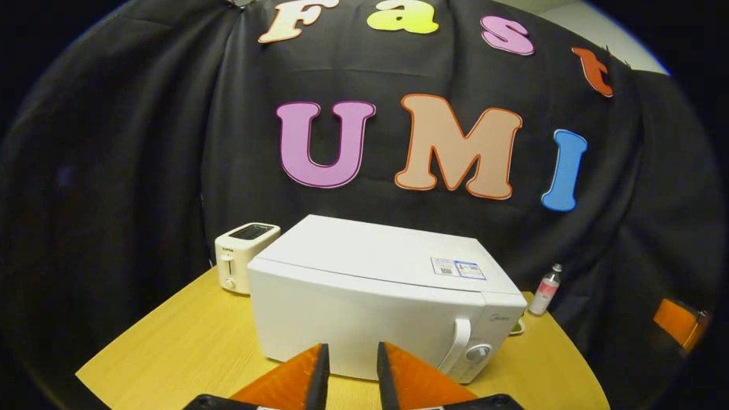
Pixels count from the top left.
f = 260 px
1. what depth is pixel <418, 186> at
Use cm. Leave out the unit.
68.6
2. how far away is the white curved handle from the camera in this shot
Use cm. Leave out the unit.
25.7
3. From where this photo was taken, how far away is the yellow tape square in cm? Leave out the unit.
Can't see any yellow tape square.
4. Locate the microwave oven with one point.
<384, 294>
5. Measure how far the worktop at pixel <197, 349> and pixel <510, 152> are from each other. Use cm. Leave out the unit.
93.2
